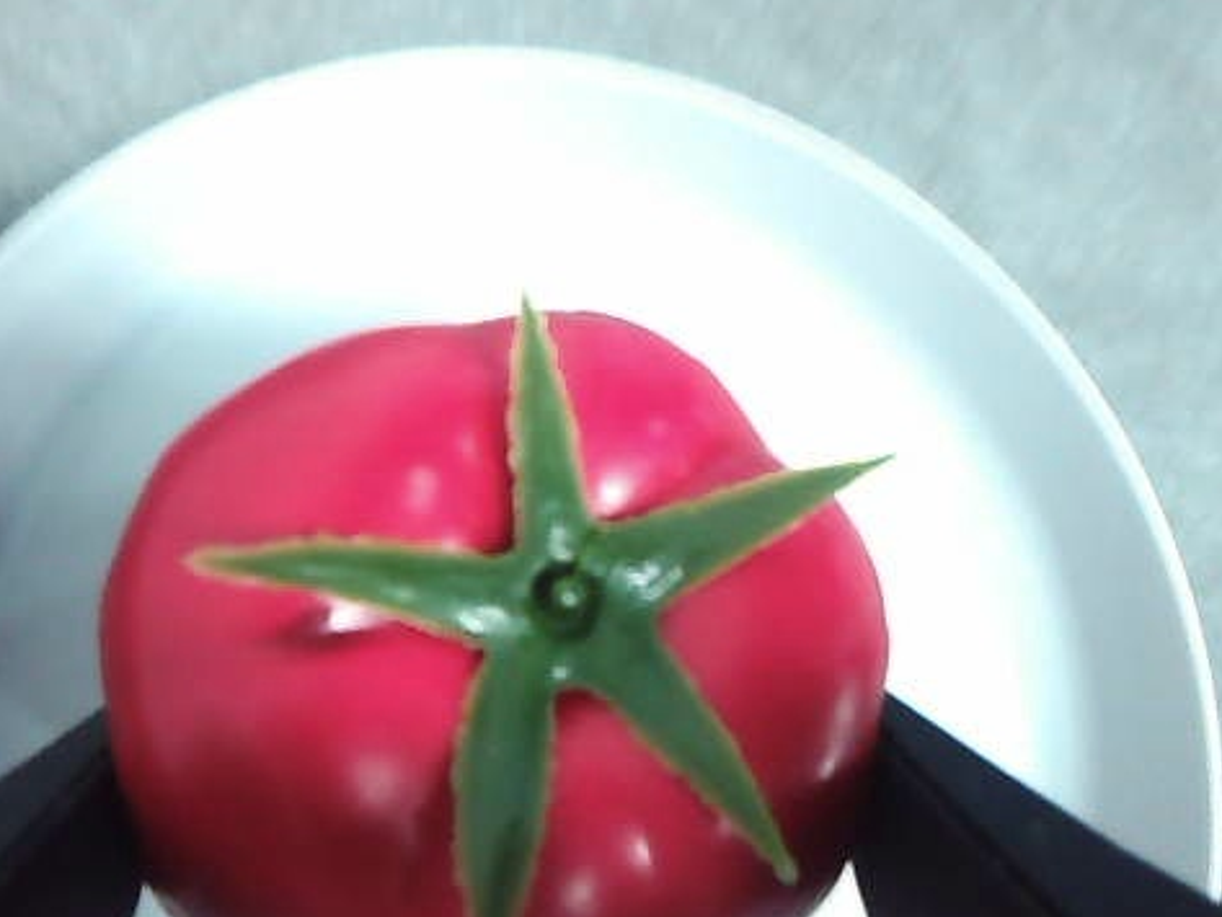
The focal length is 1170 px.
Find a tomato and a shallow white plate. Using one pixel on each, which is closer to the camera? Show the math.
Tomato: pixel (484, 690), depth ≈ 10.4 cm
Shallow white plate: pixel (432, 200), depth ≈ 18.8 cm
Depths: 10.4 < 18.8
Closer: tomato
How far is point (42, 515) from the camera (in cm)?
16.1
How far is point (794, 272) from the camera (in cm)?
19.3
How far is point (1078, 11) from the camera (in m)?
0.233
